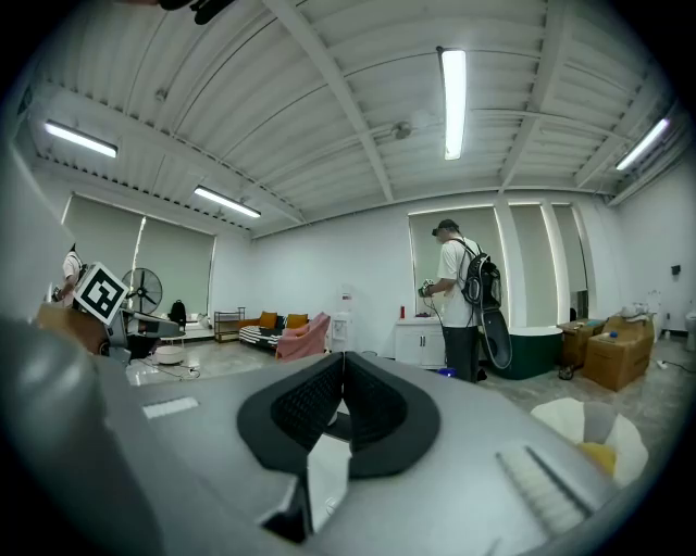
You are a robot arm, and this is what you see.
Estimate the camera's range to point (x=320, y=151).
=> 5.5 feet
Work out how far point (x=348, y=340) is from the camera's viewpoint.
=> 7.9 feet
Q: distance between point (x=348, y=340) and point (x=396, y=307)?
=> 3.0 feet
